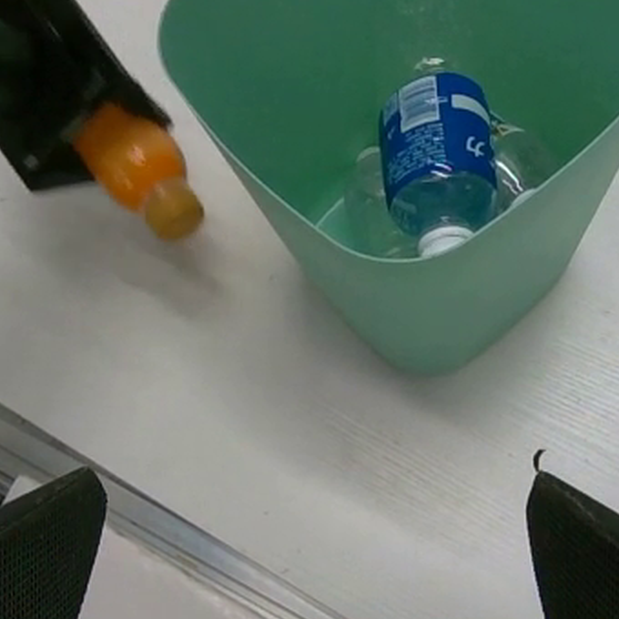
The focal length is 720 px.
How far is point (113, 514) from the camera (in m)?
0.570
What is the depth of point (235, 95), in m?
0.406
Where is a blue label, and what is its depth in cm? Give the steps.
Pixel: (437, 121)
Opposite edges: (380, 142), (490, 126)
Span in the image = √((490 − 380)² + (142 − 126)²) = 111 px
Real span ≈ 6.0 cm
Depth = focal length × real span / span in the image = 720 × 6.0 / 111 = 38.9 cm
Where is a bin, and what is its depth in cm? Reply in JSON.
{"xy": [283, 53], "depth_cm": 42.2}
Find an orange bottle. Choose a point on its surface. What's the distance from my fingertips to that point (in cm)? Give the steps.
Where the fingertips would meet: at (312, 489), depth ≈ 14.9 cm
Orange bottle: at (130, 153), depth ≈ 47.4 cm
Forward = object depth − fingertip depth = 47.4 − 14.9 = 32.5 cm
Right of the fingertips ≈ -13.6 cm
Down from the fingertips ≈ -18.7 cm
Distance = √(forward² + right² + down²) = √(32.5² + (-13.6)² + (-18.7)²) = 39.9 cm
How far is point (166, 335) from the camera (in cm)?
59.5
